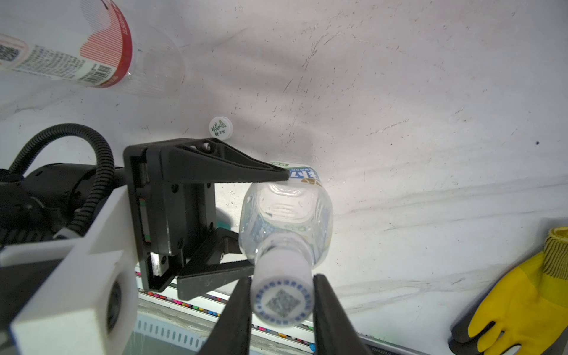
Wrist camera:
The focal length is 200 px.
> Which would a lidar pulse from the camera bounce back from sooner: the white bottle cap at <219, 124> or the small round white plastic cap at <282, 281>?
the small round white plastic cap
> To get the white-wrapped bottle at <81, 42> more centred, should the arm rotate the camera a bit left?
yes
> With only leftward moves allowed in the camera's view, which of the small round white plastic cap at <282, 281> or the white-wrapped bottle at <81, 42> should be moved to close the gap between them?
the small round white plastic cap
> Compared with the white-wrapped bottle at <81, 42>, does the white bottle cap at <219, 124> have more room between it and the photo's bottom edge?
no
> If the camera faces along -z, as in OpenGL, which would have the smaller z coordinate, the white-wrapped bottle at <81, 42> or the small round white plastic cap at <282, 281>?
the white-wrapped bottle
